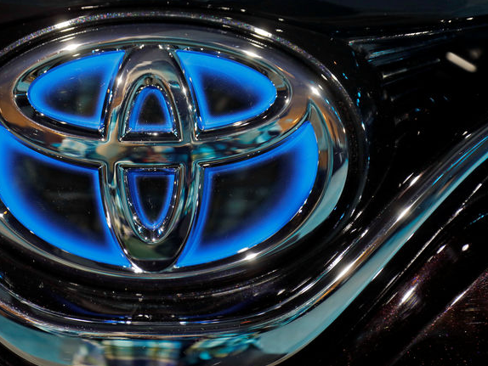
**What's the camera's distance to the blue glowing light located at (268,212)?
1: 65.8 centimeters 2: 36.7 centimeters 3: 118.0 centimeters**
2

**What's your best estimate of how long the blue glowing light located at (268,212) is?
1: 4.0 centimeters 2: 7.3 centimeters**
2

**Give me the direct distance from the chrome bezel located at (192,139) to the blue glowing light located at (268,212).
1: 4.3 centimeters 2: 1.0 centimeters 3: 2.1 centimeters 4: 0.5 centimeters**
1

